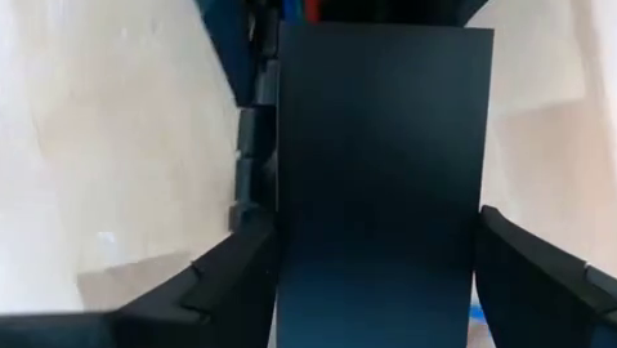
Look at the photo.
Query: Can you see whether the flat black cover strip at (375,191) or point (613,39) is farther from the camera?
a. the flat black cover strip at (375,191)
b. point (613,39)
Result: b
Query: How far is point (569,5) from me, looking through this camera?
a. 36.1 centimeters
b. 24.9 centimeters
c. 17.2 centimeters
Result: c
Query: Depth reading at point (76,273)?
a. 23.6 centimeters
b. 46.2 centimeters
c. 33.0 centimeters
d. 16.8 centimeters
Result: d
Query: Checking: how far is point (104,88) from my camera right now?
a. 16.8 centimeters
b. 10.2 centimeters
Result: a
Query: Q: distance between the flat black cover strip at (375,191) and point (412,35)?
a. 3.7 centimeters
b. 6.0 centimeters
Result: a
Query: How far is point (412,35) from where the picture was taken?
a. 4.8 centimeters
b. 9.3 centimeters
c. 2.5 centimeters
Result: b
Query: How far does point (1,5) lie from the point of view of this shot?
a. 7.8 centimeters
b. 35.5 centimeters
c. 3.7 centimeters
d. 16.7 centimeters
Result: d
